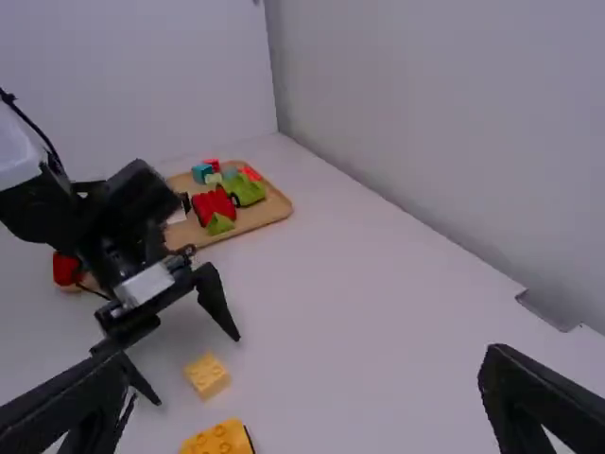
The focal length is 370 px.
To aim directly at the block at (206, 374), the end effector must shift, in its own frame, down.
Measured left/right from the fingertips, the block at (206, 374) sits 3.9 inches left.
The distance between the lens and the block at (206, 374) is 14.6 inches.
